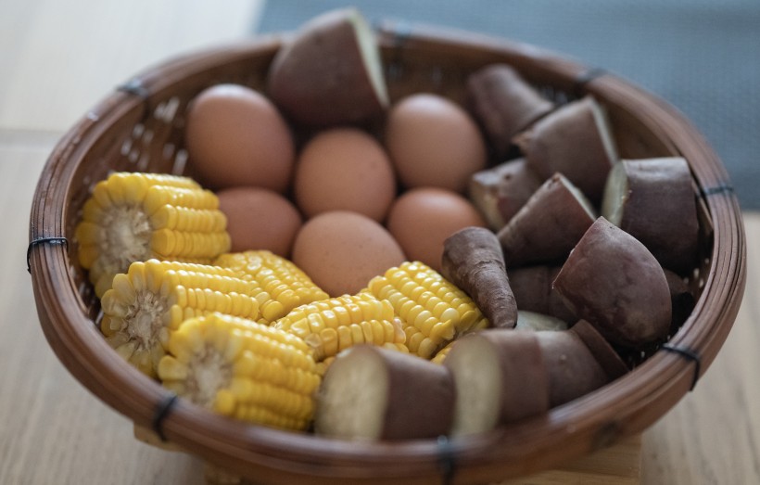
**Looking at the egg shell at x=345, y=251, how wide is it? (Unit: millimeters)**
50 mm

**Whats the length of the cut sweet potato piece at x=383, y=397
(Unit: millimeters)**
49 mm

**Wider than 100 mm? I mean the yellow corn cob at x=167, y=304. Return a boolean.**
false

